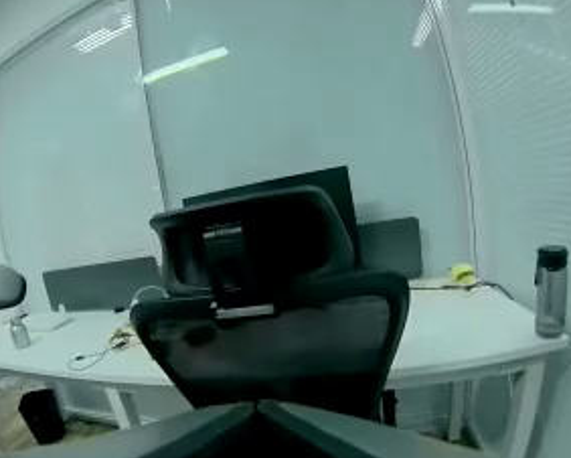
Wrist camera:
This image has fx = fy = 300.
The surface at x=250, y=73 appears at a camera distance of 119cm.
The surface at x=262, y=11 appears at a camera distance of 116cm.
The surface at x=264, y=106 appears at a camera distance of 120cm.
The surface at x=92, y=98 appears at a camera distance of 132cm.
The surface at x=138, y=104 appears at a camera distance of 128cm.
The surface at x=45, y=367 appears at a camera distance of 79cm.
